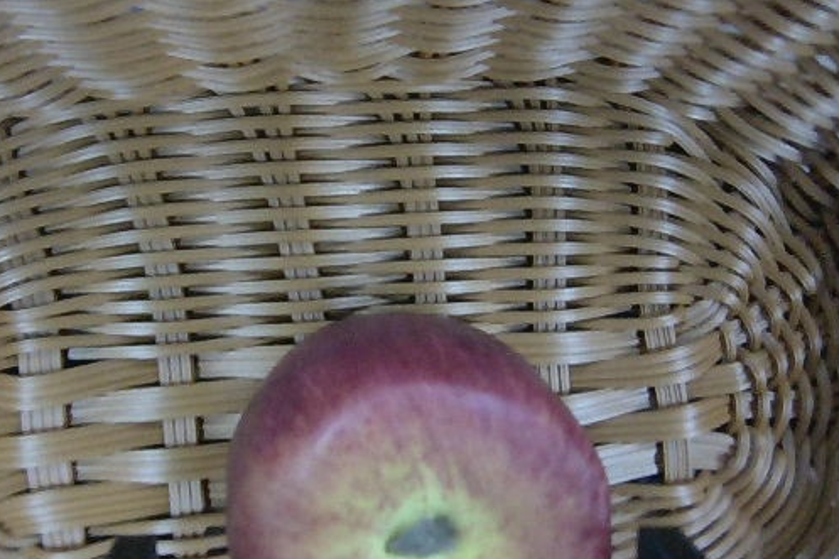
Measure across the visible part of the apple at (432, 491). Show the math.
Physical span ≈ 6.6 cm
Edge pixels: (228, 491), (606, 491)
Span in pixels = 606 − 228 = 378 px
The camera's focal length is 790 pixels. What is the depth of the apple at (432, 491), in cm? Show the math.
Depth = focal length × physical span ÷ span in pixels = 790 × 6.6 ÷ 378 = 13.8 cm
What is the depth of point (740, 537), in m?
0.21
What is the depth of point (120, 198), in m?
0.18
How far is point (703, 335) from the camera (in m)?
0.20
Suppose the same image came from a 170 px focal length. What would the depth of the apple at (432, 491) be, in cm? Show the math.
Depth = focal length × physical span ÷ span in pixels = 170 × 6.6 ÷ 378 = 3.0 cm
